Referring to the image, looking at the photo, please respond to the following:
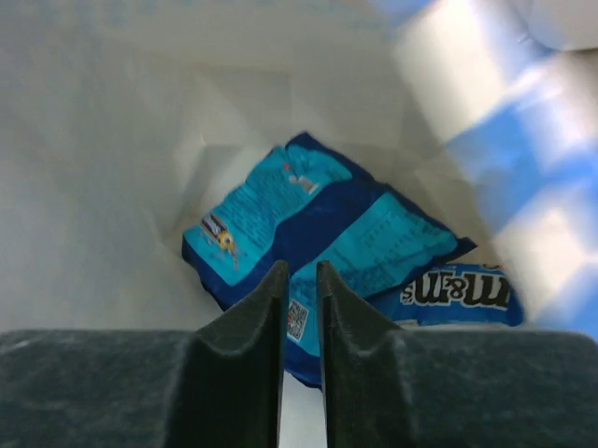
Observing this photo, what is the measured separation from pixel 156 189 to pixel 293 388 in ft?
0.758

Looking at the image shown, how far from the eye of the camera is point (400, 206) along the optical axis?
11.30 inches

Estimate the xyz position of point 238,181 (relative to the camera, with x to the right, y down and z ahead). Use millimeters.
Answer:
(-68, -48, 373)

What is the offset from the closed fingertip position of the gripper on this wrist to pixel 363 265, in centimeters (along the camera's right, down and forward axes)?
(4.3, 1.1, 12.0)

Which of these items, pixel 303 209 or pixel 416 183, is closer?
pixel 303 209

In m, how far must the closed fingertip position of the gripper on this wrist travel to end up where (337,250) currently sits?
0.122

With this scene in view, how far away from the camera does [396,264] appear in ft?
0.888

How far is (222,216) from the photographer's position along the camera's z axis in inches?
11.73

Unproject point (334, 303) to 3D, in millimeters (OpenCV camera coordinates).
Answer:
(8, 20, 98)

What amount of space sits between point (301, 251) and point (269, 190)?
63mm

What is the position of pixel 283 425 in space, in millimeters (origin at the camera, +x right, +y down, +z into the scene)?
(-16, 146, 271)

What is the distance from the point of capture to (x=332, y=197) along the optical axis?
28.7 centimetres

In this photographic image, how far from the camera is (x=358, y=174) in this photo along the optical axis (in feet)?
1.007

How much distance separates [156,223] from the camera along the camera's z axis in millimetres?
355

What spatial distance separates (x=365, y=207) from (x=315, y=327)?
0.097 metres

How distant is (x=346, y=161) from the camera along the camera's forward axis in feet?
1.037

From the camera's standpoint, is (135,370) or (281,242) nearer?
(135,370)

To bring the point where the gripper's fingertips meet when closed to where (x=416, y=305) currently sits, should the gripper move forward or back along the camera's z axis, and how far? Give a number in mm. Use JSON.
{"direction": "forward", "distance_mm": 120}

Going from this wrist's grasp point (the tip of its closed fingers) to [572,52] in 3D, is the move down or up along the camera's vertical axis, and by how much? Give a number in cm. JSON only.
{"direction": "up", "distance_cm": 22.4}

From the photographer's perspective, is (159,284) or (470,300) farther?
(159,284)

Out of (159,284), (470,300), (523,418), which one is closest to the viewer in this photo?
(523,418)

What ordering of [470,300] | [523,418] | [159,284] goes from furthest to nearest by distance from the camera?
[159,284], [470,300], [523,418]

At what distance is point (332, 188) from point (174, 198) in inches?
6.70

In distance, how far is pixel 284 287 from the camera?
0.385 ft

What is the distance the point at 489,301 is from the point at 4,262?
341 mm

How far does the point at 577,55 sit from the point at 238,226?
1.474 ft

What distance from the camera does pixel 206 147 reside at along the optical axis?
0.395 meters
